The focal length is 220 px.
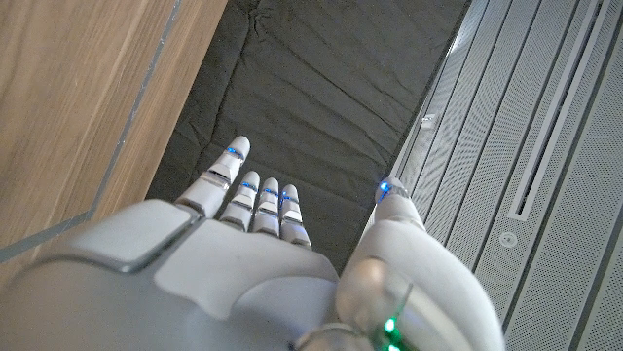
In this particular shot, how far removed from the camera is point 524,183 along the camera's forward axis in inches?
45.30

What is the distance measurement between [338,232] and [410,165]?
1.237 metres

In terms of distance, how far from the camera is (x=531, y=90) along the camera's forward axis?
1287 mm

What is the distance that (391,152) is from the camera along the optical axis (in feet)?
3.289

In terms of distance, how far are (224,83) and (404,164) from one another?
1.731 m

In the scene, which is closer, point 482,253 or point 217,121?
point 217,121

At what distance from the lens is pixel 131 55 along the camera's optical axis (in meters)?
0.275

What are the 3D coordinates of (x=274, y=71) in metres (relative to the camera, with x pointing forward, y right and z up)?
(0.742, -0.114, 0.346)

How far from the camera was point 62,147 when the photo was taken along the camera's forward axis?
0.227 metres

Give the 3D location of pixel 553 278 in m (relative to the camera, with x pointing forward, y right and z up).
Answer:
(0.940, 1.072, -0.392)

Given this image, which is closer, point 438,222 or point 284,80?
point 284,80

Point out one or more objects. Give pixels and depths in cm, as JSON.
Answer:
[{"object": "dark curtain", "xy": [321, 88], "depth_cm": 82.3}]

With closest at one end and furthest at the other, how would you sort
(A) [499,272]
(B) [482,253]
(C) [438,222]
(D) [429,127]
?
(A) [499,272] → (B) [482,253] → (C) [438,222] → (D) [429,127]

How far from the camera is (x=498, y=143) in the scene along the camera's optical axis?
134.0 cm

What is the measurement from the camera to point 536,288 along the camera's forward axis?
0.974 metres

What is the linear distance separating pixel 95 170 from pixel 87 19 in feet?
0.614

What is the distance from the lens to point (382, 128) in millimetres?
957

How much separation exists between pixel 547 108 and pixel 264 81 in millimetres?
1535
